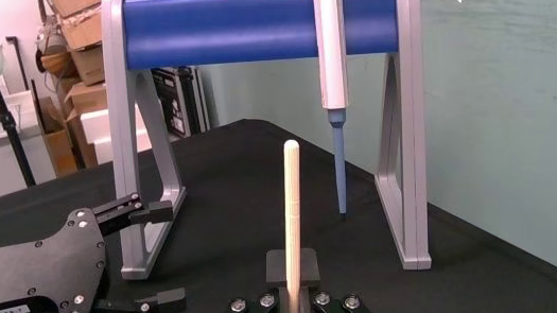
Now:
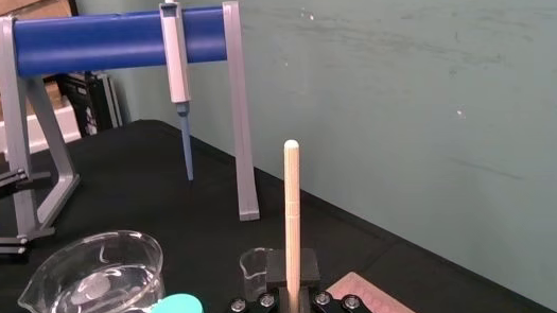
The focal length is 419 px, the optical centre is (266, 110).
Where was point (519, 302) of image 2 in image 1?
out of view
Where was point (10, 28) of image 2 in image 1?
[119, 8]
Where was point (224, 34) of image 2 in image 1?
[396, 15]
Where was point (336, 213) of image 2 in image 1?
[544, 270]
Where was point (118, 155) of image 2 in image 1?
[225, 162]
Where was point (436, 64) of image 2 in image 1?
out of view
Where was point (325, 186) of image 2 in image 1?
[458, 206]
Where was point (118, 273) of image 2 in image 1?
out of view
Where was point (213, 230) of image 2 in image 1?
[369, 281]
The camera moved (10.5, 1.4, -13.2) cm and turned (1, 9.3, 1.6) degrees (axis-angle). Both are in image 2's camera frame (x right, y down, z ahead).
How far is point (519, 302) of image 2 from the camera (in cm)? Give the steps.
In image 1: out of view, so can't triangulate
Depth ≈ 39.6 cm
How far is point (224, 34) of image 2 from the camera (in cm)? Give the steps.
In image 1: (396, 15)
Lens distortion: small
Without the rotation = (396, 15) rotated by (-1, -9.3, -1.6) degrees = (322, 23)
Disparity in x = 322 - 224 = 98 px
Pixels from centre = 322 - 266 = 56 px
Depth = (focal length · move right - pixels from centre · move ahead) / disparity = (419 · 10.5 - 56 · (-13.2)) / 98 = (4399.5 - (-739.2)) / 98 = 5138.7 / 98 = 52.4 cm
